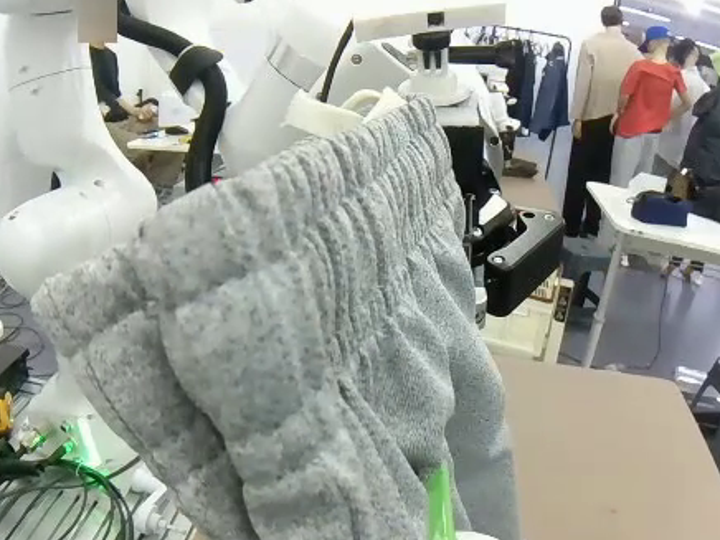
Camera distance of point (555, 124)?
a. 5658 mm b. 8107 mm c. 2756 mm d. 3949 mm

d.

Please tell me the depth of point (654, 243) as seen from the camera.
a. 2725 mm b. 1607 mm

b.

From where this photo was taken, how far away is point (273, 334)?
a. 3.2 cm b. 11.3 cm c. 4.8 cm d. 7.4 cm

d.

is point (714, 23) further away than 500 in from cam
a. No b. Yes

a.

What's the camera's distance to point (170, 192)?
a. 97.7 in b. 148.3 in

a.

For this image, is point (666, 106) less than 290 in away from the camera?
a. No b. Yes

b.

